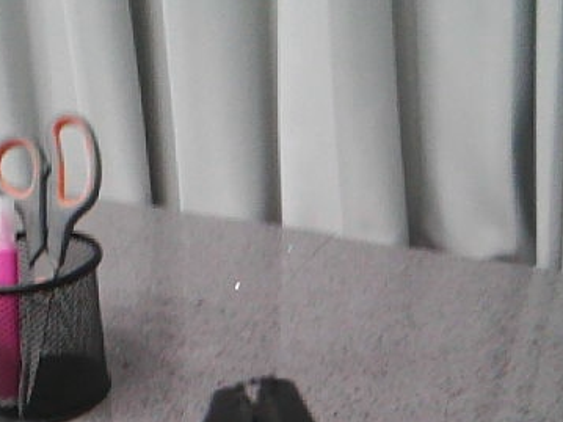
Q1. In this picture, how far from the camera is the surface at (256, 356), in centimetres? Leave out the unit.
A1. 55.0

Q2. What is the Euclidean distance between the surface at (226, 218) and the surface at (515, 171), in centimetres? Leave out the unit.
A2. 29.1

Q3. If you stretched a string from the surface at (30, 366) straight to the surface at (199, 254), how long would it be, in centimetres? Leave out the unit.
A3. 27.0

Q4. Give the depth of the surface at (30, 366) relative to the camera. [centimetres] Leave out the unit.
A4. 46.3

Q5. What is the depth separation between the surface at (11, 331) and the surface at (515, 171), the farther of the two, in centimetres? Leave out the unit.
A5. 22.9

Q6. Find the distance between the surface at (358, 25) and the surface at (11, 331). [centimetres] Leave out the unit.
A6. 39.7

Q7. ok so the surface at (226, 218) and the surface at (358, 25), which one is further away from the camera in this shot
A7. surface at (226, 218)

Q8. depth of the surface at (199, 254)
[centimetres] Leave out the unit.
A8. 71.6

